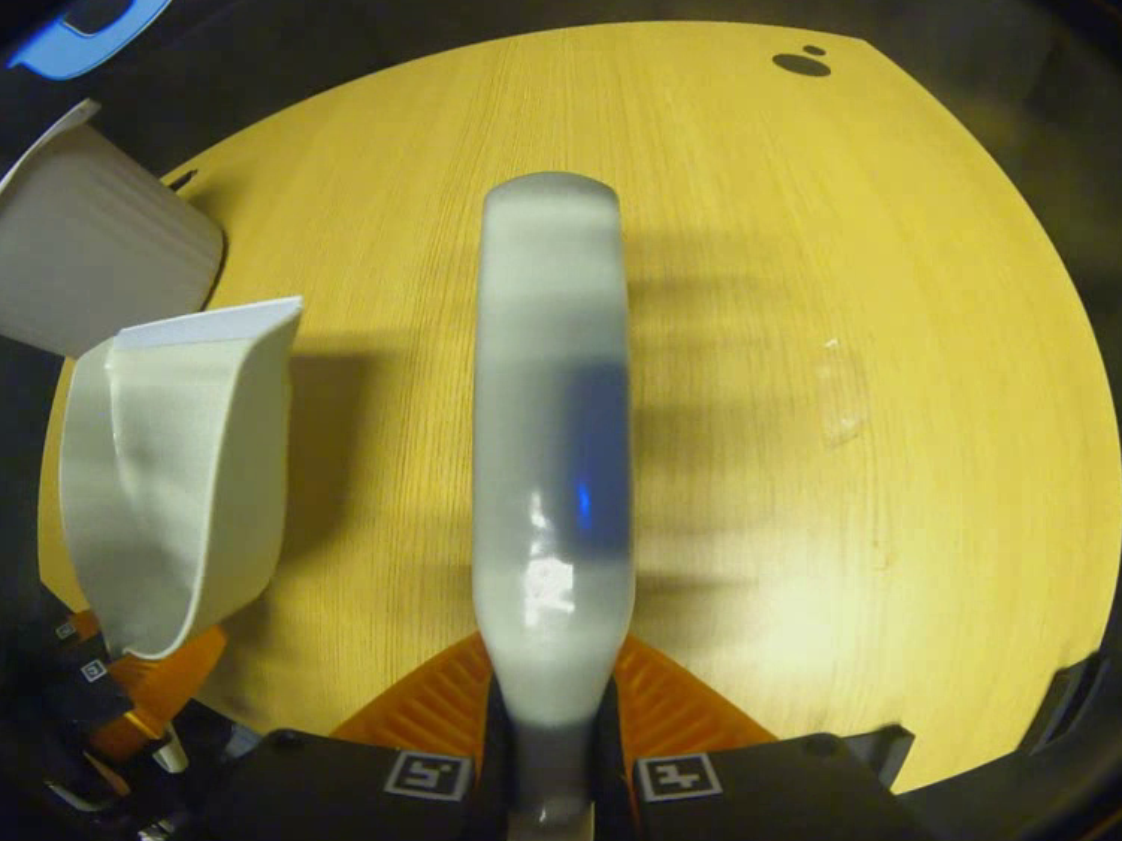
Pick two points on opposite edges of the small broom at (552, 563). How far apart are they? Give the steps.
Real size ≈ 3.3 cm
Endpoints: (472, 563), (632, 563)
Apparent size = 632 - 472 = 160 px
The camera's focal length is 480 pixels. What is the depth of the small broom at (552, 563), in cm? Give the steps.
Depth = focal length × real size / apparent size = 480 × 3.3 / 160 = 9.9 cm
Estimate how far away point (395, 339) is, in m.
0.260
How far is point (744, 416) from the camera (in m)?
0.209
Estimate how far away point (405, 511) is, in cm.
23.5
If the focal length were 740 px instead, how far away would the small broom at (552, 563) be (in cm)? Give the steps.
Depth = focal length × real size / apparent size = 740 × 3.3 / 160 = 15.3 cm
